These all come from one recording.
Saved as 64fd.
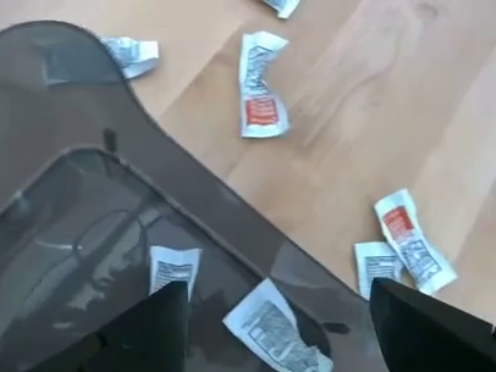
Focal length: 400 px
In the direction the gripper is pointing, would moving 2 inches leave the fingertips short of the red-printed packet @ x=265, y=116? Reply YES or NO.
YES
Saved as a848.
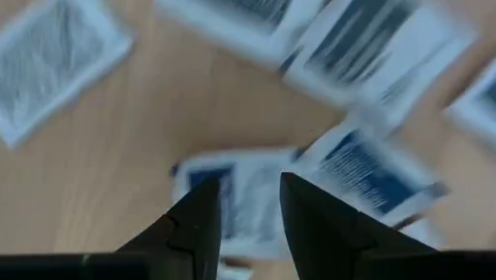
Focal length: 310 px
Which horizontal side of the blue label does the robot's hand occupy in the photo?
left
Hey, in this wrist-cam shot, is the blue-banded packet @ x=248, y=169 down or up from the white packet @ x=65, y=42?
down
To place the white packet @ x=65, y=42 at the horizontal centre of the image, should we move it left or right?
right
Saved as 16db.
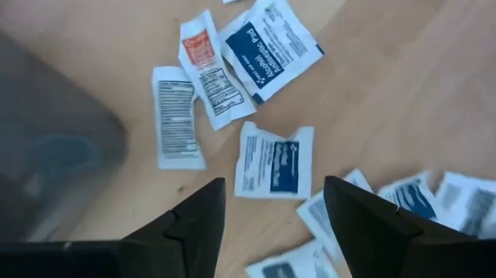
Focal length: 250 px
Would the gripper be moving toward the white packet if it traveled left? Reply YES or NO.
YES
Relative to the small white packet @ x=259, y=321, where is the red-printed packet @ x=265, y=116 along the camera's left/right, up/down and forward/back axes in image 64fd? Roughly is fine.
0 inches right, then 4 inches up, then 1 inch forward
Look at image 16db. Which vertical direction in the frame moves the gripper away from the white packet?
down
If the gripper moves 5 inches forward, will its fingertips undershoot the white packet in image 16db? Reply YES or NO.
NO
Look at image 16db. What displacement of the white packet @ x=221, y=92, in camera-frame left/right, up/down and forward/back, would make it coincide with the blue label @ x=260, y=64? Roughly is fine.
1 inch right, then 1 inch up, then 0 inches back
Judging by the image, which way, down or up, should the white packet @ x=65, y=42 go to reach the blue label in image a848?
down
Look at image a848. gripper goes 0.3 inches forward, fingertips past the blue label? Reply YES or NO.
NO
